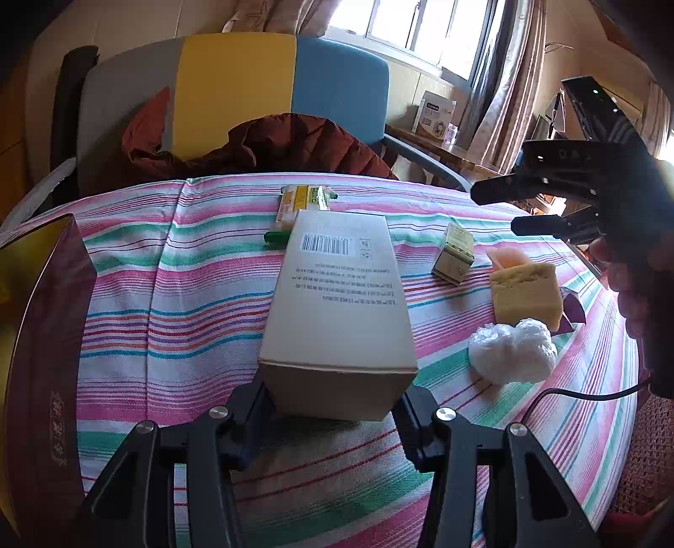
nearer to lens (the spot at pixel (214, 409) / the spot at pixel (513, 155)): The spot at pixel (214, 409).
camera proximity the spot at pixel (423, 439) vs the spot at pixel (480, 157): The spot at pixel (423, 439).
the spot at pixel (268, 357) → the spot at pixel (480, 157) length: 174.0 cm.
the spot at pixel (331, 359) z distance from camera: 7.7 cm.
